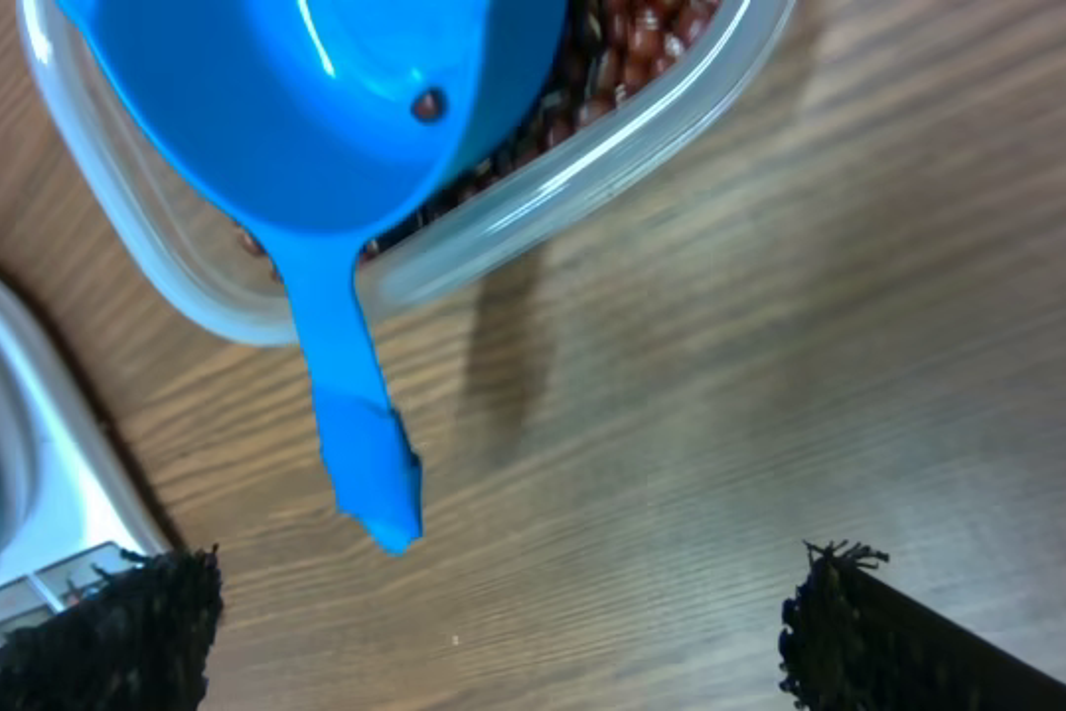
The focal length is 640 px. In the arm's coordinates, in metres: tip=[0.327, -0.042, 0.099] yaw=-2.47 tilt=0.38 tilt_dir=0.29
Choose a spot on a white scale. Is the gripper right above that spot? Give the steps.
White scale: at (72, 496)
Where the gripper would land: (644, 370)
Offset right in the picture ≈ -0.234 m
Offset up in the picture ≈ -0.078 m
Picture right, in the arm's axes = (cos(yaw), sin(yaw)) = (cos(-2.47), sin(-2.47)) = (-0.783, -0.622)
Picture up, in the arm's axes = (-sin(yaw), cos(yaw)) = (0.622, -0.783)
Move = offset right × picture right + offset up × picture up = -0.234 × (-0.783, -0.622) + (-0.078) × (0.622, -0.783) = (0.135, 0.207) m
Target = tip + move = (0.327, -0.042) + (0.135, 0.207) = (0.462, 0.165) m
Length of the move = √(0.135² + 0.207²) = 0.247 m
Lined up (within 0.02 m)? 0.247 ≥ 0.02, so no
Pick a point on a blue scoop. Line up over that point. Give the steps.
Blue scoop: at (273, 87)
Where the gripper would land: (644, 370)
Offset right in the picture ≈ -0.079 m
Offset up in the picture ≈ 0.076 m
Picture right, in the arm's axes = (cos(yaw), sin(yaw)) = (cos(-2.47), sin(-2.47)) = (-0.783, -0.622)
Picture up, in the arm's axes = (-sin(yaw), cos(yaw)) = (0.622, -0.783)
Move = offset right × picture right + offset up × picture up = -0.079 × (-0.783, -0.622) + 0.076 × (0.622, -0.783) = (0.109, -0.010) m
Target = tip + move = (0.327, -0.042) + (0.109, -0.010) = (0.436, -0.052) m
Length of the move = √(0.109² + (-0.010)²) = 0.109 m
Lined up already (within 0.02 m)? 0.109 ≥ 0.02, so no
